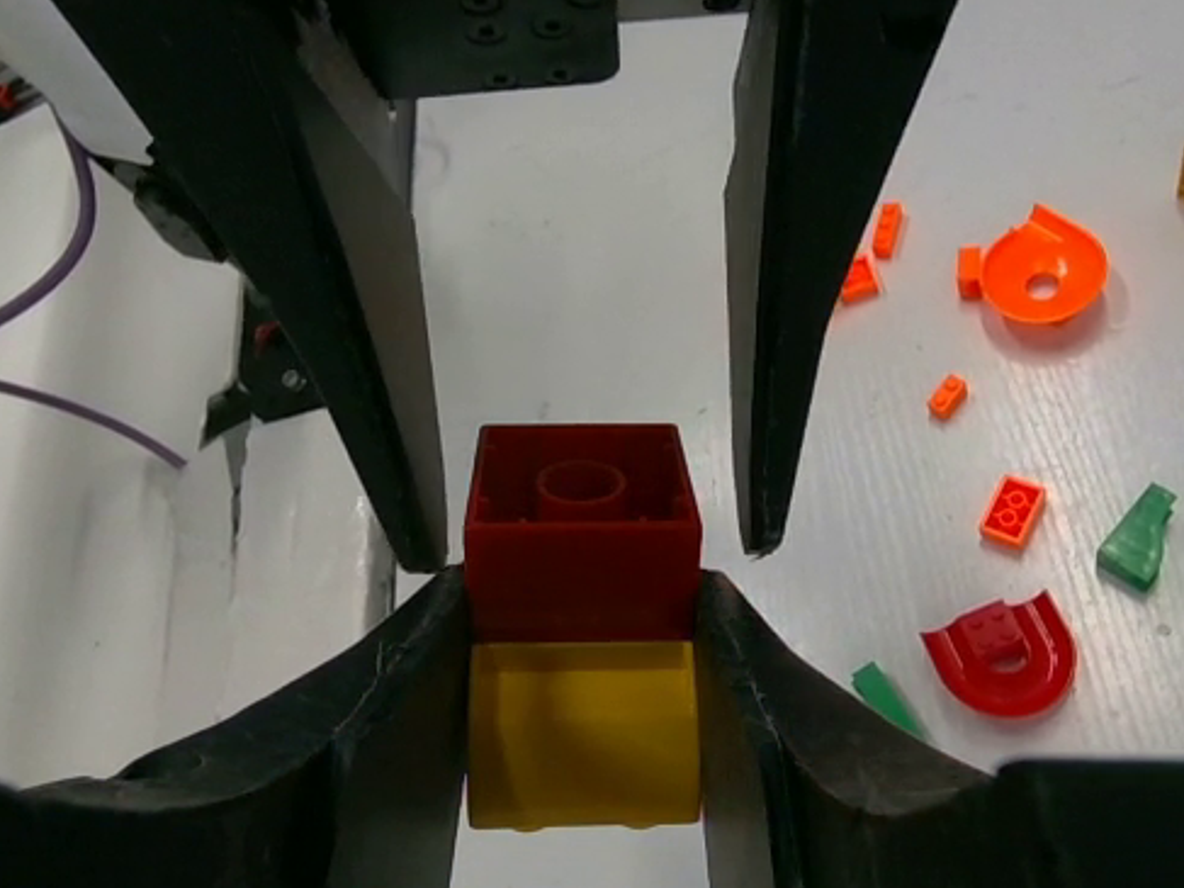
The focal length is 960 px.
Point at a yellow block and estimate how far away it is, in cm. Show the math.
Position in the image: (582, 726)
Edges: (584, 643), (584, 823)
Apparent size = 823 - 643 = 180 px
Actual size ≈ 2.4 cm
Depth = focal length · actual size / apparent size = 960 · 2.4 / 180 = 12.8 cm
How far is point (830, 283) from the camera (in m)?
0.118
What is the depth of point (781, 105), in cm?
10.4
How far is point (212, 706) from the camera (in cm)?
49.2
